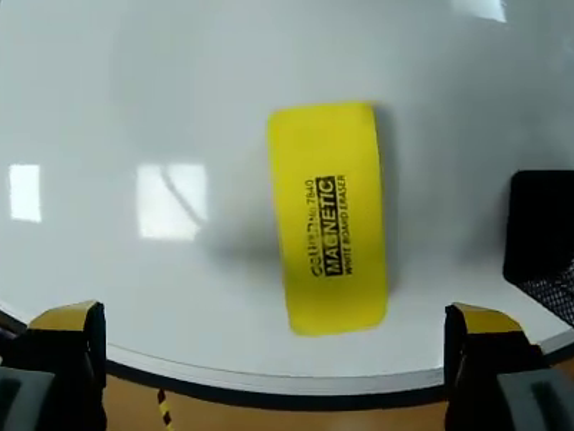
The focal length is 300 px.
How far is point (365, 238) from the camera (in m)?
0.130
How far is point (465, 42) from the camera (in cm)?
14.3
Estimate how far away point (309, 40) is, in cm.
15.3
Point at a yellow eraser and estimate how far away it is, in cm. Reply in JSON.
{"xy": [322, 146], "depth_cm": 13.0}
